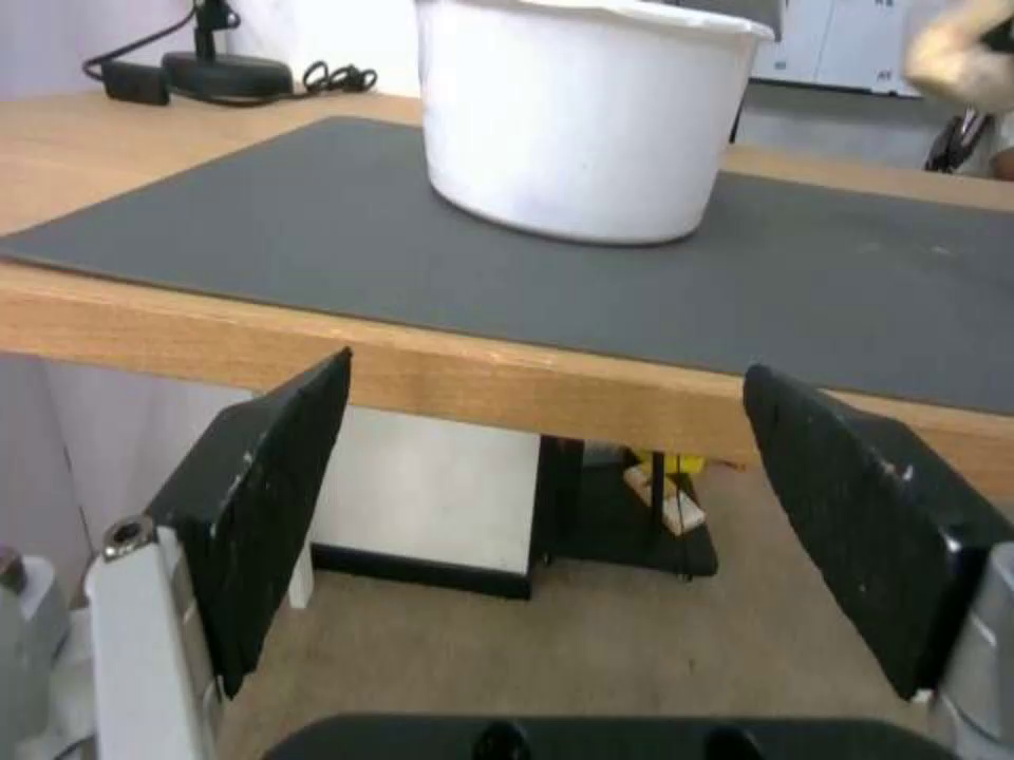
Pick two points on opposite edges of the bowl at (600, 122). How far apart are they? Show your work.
Actual size ~ 18.8 cm
Endpoints: (423, 122), (735, 122)
Size in pixels = 735 - 423 = 312 px
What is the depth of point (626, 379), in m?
0.198
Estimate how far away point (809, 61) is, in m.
2.499
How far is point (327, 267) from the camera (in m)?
0.240
